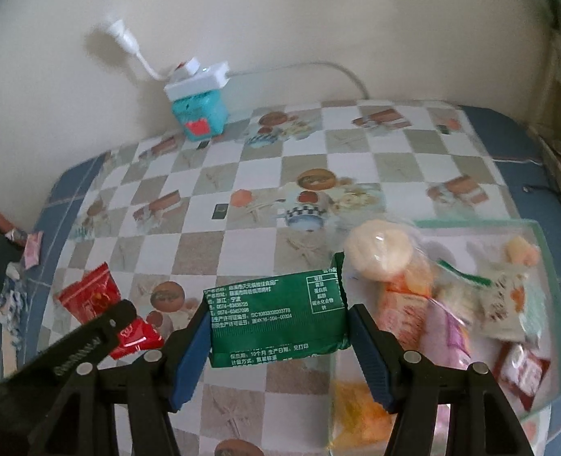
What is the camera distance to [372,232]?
0.637ft

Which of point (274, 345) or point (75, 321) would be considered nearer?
point (274, 345)

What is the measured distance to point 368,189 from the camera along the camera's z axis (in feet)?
1.002

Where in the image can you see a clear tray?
[548, 262]

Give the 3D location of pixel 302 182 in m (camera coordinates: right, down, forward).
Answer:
(0.030, -0.061, 0.331)

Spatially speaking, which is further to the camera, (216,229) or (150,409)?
(216,229)

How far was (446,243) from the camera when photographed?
24.4 centimetres

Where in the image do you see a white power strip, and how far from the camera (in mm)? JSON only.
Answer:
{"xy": [198, 77], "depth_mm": 336}

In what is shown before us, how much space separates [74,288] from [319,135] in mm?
383

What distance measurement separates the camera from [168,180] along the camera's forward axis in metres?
0.395

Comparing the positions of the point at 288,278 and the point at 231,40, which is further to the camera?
the point at 231,40

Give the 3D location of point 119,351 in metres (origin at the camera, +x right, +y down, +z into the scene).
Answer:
(-0.138, 0.103, 0.162)

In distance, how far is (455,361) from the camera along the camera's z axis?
0.400 feet

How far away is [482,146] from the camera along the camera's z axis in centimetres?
31.4

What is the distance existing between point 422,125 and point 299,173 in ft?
0.796

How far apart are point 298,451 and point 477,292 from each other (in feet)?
0.764

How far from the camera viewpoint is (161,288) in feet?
0.934

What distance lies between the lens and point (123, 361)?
0.775 feet

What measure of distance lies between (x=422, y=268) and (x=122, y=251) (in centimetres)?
39.9

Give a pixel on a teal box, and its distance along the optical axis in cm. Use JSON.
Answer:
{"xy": [202, 116], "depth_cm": 38.9}

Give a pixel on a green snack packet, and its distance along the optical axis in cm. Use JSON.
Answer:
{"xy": [275, 315], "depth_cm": 10.9}
